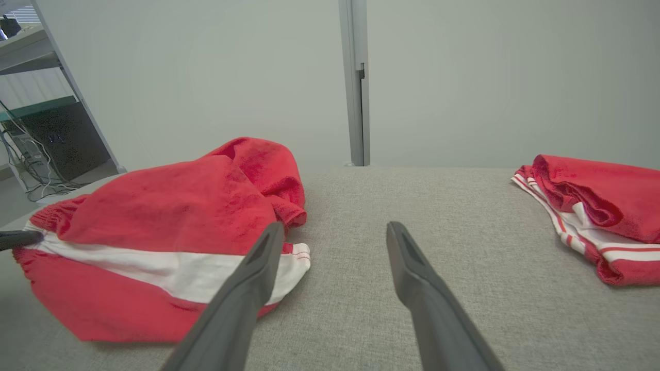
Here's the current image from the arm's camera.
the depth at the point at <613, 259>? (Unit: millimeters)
Around 176 millimeters.
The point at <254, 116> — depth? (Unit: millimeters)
Somewhere near 775 millimeters.
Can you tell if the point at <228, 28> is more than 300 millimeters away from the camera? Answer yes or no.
yes
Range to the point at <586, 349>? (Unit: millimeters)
145 millimeters or so.
